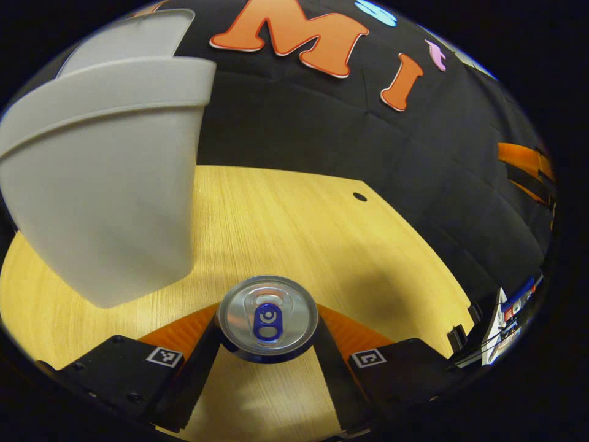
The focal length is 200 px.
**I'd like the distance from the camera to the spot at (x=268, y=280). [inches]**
5 in from the camera.

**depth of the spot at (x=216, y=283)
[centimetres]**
About 29 cm from the camera.

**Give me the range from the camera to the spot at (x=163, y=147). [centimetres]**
That's 14 cm.

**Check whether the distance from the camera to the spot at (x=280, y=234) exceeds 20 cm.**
Yes

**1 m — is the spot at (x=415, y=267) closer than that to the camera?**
Yes

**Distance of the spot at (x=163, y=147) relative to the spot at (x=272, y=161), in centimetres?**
I'd say 56 cm.

